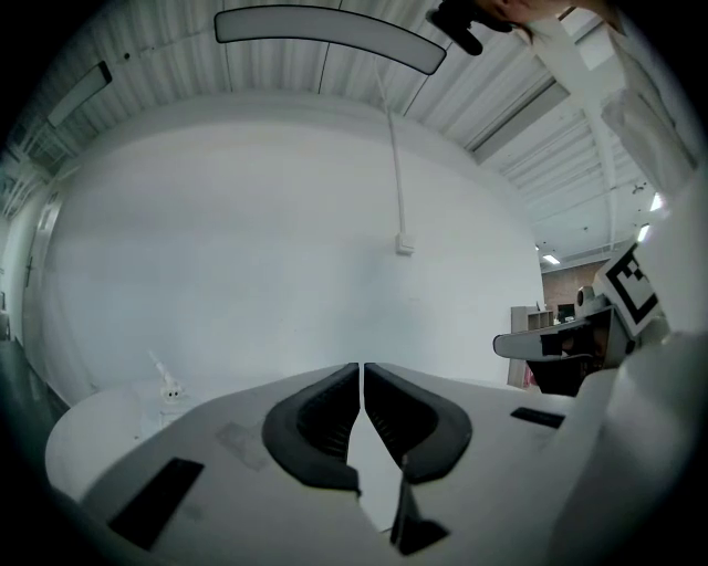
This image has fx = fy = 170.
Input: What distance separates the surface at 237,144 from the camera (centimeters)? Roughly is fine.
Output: 59 cm
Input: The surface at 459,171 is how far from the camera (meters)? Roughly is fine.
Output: 1.03 m
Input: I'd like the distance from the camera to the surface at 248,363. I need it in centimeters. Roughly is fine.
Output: 51 cm
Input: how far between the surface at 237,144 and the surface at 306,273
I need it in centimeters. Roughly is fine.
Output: 78 cm
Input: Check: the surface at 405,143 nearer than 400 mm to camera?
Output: no
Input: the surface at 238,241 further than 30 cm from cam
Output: yes
